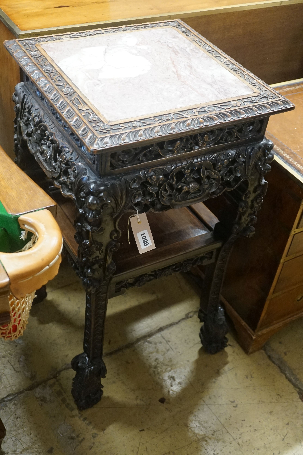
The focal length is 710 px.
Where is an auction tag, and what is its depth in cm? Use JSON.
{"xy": [142, 233], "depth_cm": 159.8}
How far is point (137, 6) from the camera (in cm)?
196.5
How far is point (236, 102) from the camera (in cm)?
150.2
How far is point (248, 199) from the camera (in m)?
1.626
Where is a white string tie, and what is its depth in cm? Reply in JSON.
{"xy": [128, 222], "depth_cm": 164.2}
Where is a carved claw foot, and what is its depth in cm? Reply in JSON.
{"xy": [87, 381], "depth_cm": 175.1}
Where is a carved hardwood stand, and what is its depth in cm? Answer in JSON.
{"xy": [142, 182], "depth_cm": 145.3}
